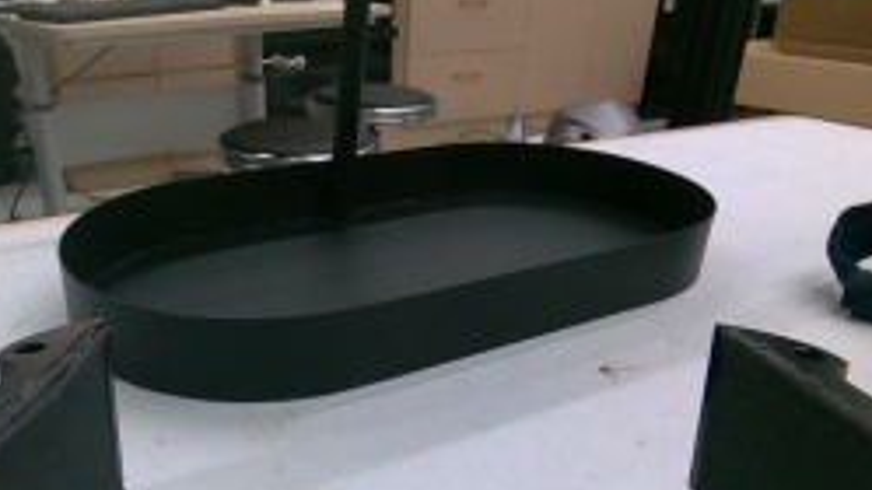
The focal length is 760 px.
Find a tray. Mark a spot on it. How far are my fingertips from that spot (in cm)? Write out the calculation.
Where the fingertips would meet: pixel (397, 379), depth: about 11.4 cm
Tray: pixel (292, 281), depth: about 33.9 cm
Forward = object depth - fingertip depth = 33.9 - 11.4 = 22.5 cm
Right of the fingertips: about -2.8 cm
Down from the fingertips: about -2.9 cm
Straight-line distance = sqrt(forward^2 + right^2 + down^2) = sqrt(22.5^2 + (-2.8)^2 + (-2.9)^2) = 22.9 cm
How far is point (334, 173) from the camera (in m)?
0.382
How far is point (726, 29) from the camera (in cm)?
151.4
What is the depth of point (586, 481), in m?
0.216
